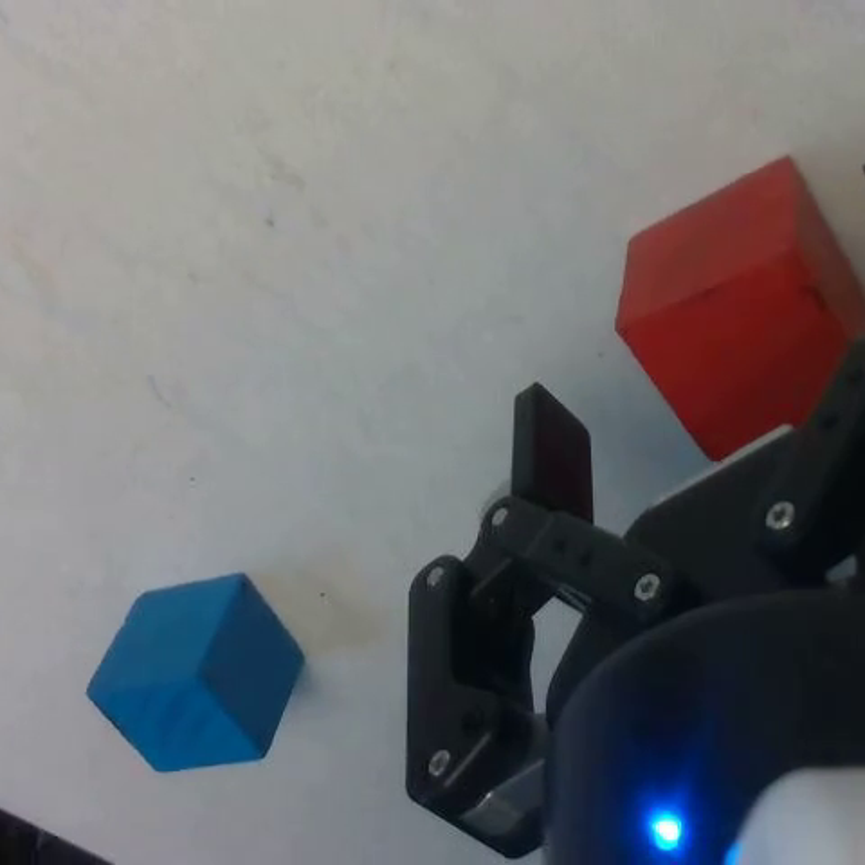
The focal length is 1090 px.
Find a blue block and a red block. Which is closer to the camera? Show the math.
Blue block: pixel (195, 676), depth ≈ 37.9 cm
Red block: pixel (743, 301), depth ≈ 25.7 cm
Comparison: 25.7 < 37.9
Closer to the camera: red block
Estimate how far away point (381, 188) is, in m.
0.308
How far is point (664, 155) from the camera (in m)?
0.291
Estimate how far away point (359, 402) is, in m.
0.357
